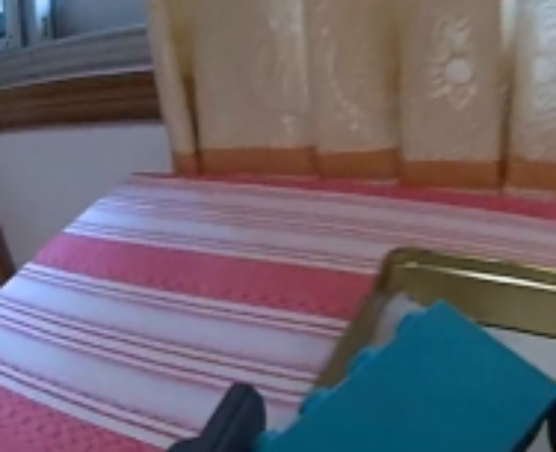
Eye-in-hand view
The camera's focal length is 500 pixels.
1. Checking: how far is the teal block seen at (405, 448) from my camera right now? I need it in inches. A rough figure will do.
4
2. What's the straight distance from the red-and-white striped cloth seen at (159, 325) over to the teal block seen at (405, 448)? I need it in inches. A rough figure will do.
10
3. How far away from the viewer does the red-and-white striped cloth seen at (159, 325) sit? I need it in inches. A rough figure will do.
12
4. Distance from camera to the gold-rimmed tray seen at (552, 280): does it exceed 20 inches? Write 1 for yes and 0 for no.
0
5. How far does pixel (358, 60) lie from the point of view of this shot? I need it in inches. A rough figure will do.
16
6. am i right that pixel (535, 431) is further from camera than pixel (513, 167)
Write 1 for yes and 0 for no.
0
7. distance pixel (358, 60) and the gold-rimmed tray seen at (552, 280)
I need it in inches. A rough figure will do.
10
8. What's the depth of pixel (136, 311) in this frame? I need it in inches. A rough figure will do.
13
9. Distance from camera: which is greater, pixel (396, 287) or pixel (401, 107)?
pixel (401, 107)
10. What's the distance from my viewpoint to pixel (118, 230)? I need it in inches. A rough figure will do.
17
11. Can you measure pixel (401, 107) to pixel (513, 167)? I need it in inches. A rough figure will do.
5
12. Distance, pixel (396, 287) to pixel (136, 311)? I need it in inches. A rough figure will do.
7
